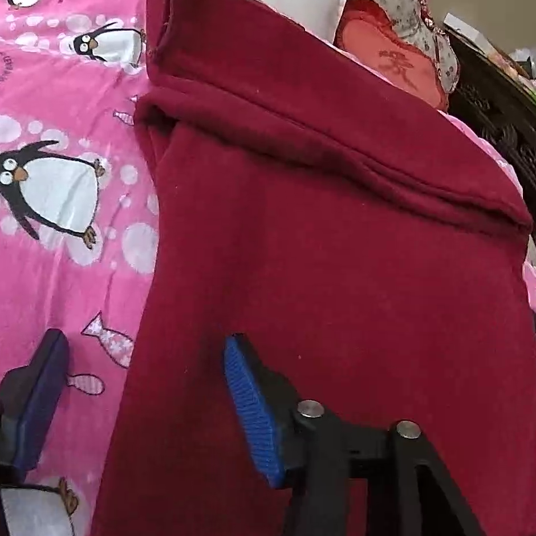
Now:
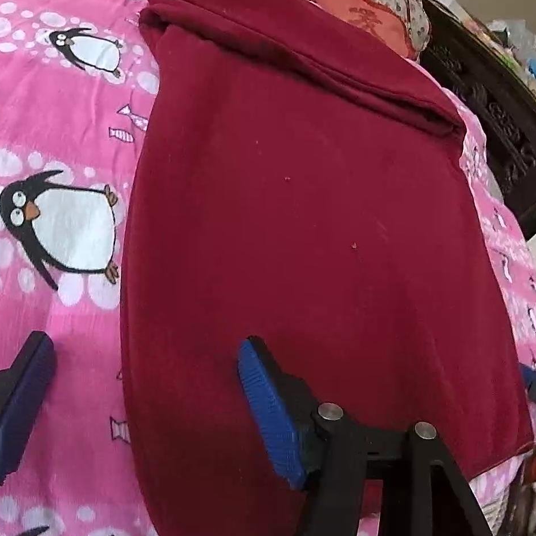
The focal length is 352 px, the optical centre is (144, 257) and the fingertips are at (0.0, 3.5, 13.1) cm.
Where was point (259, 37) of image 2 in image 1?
[305, 136]
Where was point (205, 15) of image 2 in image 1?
[227, 103]
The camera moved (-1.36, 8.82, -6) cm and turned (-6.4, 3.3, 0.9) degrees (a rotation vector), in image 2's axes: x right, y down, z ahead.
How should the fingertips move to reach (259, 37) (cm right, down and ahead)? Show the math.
In image 1: (305, 136)
Lens distortion: too large to triangulate
Depth: about 23.4 cm
Right of the camera: about 9.3 cm
Down from the camera: about -17.8 cm
Offset = (right, down, depth) - fingertips = (9.3, -17.8, 23.4) - (0.0, 3.5, 13.1) = (9.3, -21.3, 10.3) cm
Would closing now pinch that exact spot? no
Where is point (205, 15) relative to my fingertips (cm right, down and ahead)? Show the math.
In image 1: (227, 103)
Lens distortion: too large to triangulate
Depth: about 22.7 cm
Right of the camera: about 4.8 cm
Down from the camera: about -19.2 cm
Offset = (right, down, depth) - fingertips = (4.8, -19.2, 22.7) - (0.0, 3.5, 13.1) = (4.8, -22.7, 9.6) cm
Would closing now pinch that exact spot? no
